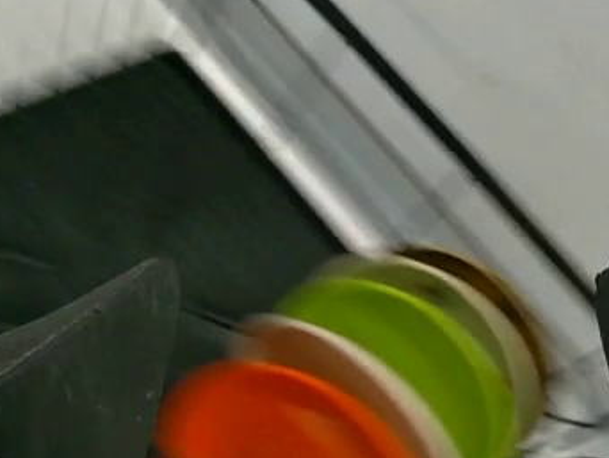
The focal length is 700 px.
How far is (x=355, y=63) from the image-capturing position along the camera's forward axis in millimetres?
430

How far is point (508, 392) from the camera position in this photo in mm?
366

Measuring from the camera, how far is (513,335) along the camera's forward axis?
14.68 inches

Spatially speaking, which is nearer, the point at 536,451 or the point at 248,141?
the point at 536,451

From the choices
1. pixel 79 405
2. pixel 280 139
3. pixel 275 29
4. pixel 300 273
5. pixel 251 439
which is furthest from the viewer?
pixel 280 139

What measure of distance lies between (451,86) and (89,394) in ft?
1.592

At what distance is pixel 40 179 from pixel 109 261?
0.071m

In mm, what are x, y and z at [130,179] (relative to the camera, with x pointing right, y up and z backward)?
(-118, 35, -502)

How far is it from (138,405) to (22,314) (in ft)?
1.101

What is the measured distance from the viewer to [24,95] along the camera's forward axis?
0.508 meters

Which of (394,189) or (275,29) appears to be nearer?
(275,29)

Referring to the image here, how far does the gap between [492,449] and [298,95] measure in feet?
0.835

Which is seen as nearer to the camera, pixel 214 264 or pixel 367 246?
pixel 214 264

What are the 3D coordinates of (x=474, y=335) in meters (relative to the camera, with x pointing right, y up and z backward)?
(0.092, -0.057, -0.374)

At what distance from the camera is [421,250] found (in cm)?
40.6

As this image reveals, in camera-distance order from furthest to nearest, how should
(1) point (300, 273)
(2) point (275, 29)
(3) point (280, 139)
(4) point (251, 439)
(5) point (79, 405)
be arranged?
(3) point (280, 139) > (1) point (300, 273) > (2) point (275, 29) > (4) point (251, 439) > (5) point (79, 405)

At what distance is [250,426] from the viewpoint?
36.9 centimetres

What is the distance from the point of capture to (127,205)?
49.4cm

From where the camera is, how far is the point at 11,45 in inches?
21.07

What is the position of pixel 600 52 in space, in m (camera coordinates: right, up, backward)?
(0.204, 0.121, -0.454)

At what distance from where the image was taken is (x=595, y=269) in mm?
541

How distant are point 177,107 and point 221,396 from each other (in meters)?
0.251
